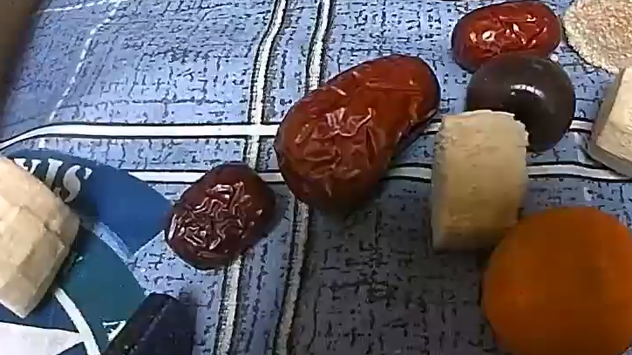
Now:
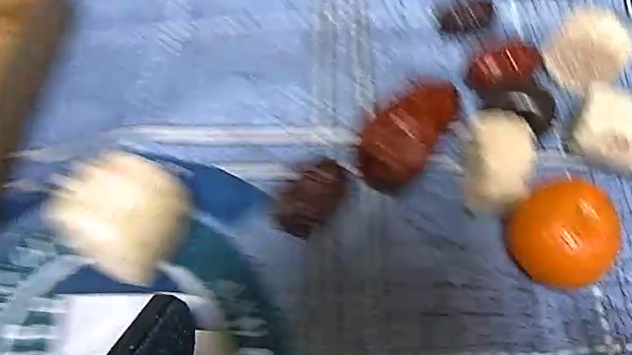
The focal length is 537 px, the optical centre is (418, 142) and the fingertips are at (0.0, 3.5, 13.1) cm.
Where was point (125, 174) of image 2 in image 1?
out of view
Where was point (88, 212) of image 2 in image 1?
out of view
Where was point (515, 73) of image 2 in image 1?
[522, 49]
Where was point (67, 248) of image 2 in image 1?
out of view
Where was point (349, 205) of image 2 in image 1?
[270, 229]
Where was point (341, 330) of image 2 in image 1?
out of view
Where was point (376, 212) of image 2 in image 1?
[303, 241]
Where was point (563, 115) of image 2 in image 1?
[585, 110]
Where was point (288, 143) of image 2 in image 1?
[216, 141]
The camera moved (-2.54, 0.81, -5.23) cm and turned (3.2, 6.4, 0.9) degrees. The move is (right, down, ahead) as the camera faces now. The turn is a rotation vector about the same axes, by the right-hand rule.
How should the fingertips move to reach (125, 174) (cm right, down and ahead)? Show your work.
Match in image 1: out of view, so can't triangulate
Depth ≈ 13.7 cm
Right of the camera ≈ -8.4 cm
Down from the camera ≈ 0.9 cm
Offset = (right, down, depth) - fingertips = (-8.4, 0.9, 13.7) - (0.0, 3.5, 13.1) = (-8.4, -2.6, 0.6) cm
Between the fingers? no
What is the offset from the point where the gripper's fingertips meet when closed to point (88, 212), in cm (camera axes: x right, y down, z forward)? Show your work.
Match in image 1: out of view, so can't triangulate
Depth ≈ 12.7 cm
Right of the camera ≈ -9.1 cm
Down from the camera ≈ 1.9 cm
Offset = (right, down, depth) - fingertips = (-9.1, 1.9, 12.7) - (0.0, 3.5, 13.1) = (-9.1, -1.6, -0.4) cm
Between the fingers? no
